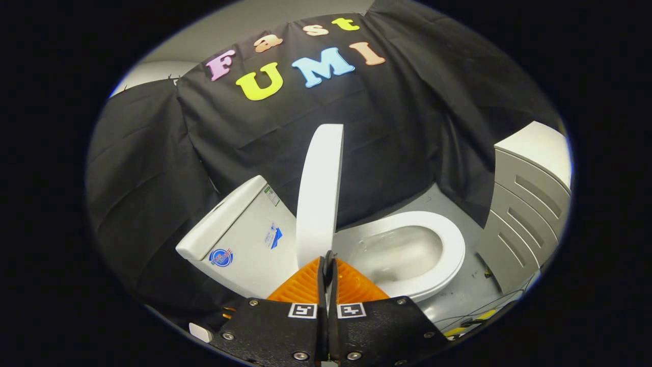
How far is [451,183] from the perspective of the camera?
97.9cm

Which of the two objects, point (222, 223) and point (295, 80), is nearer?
point (222, 223)

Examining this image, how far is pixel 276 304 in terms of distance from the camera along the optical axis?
0.064m

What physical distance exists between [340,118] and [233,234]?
96.1 centimetres

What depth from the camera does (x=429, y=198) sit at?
107.8 centimetres

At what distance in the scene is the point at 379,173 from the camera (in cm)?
112.2

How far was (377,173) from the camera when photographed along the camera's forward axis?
1.123 metres

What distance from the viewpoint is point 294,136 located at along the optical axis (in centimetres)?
97.8

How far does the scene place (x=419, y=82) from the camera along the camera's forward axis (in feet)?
2.664

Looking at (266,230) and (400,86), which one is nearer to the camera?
(266,230)

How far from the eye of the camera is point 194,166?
835 millimetres

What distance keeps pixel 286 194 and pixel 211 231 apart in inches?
33.51

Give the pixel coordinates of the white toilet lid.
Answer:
(320, 193)

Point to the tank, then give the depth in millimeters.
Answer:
(239,239), 299 millimeters

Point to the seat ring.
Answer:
(453,250)

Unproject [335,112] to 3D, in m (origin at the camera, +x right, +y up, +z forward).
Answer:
(0.033, 0.566, 0.953)

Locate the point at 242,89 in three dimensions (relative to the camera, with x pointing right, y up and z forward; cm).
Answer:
(-61.6, 80.1, 83.6)

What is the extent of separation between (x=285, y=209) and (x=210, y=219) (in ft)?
0.889

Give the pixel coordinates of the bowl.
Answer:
(402, 252)

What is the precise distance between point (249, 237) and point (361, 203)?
95.5cm

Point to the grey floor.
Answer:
[458, 295]

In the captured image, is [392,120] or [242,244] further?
[392,120]
